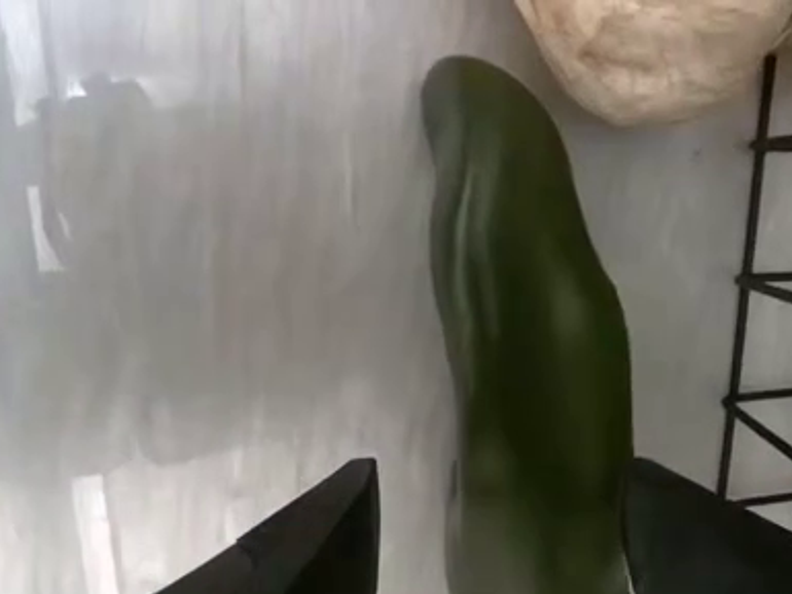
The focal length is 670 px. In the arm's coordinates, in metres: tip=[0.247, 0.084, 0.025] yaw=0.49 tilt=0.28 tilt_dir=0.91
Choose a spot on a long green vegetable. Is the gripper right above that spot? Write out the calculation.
Long green vegetable: pixel (533, 504)
Going straight down, the gripper lands at: (498, 491)
Error right in the picture ≈ 0.006 m
Error up in the picture ≈ -0.002 m
Picture right, in the arm's axes = (cos(yaw), sin(yaw)) = (cos(0.49), sin(0.49)) = (0.882, 0.471)
Picture up, in the arm's axes = (-sin(yaw), cos(yaw)) = (-0.471, 0.882)
Move = error right × picture right + error up × picture up = 0.006 × (0.882, 0.471) + (-0.002) × (-0.471, 0.882) = (0.006, 0.001) m
New position = tip + move = (0.247, 0.084) + (0.006, 0.001) = (0.253, 0.085) m
Length of the move = √(0.006² + 0.001²) = 0.006 m
Lined up (within 0.02 m)? 0.006 < 0.02, so yes
